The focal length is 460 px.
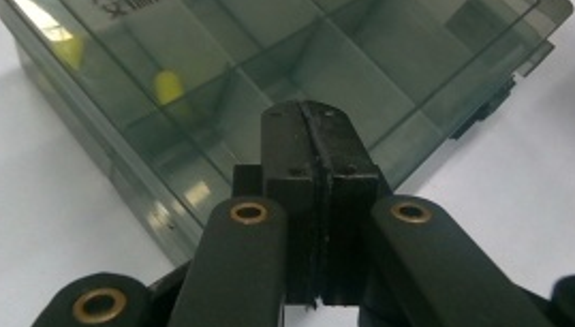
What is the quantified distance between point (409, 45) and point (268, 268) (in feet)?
0.577

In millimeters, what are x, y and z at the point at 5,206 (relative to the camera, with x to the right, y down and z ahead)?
(-96, 15, 150)

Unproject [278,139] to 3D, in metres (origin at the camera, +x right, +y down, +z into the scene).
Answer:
(-0.002, -0.005, 0.094)

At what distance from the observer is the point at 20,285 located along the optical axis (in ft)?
0.467

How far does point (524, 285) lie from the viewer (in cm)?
21.1

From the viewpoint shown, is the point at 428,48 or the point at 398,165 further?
the point at 428,48

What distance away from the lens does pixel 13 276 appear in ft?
0.467

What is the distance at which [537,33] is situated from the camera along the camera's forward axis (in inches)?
8.71

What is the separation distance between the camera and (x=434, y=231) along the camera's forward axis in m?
0.071

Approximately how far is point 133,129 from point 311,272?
0.078 metres

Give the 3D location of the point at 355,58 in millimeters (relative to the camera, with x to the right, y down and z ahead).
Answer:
(27, -41, 182)

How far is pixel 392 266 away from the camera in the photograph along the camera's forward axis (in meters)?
0.068

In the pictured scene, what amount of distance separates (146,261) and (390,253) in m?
0.113

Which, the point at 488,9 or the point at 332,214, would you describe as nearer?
the point at 332,214

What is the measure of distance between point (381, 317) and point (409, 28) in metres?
0.167

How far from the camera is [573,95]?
0.285 metres

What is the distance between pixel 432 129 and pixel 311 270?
10.6 centimetres

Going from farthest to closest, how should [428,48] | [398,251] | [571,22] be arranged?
[571,22] → [428,48] → [398,251]

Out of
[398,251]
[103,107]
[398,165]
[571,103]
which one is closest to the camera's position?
[398,251]

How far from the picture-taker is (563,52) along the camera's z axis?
30.2 centimetres

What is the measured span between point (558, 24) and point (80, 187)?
228mm

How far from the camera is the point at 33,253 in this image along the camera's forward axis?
14.7 cm

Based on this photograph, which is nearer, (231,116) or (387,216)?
(387,216)
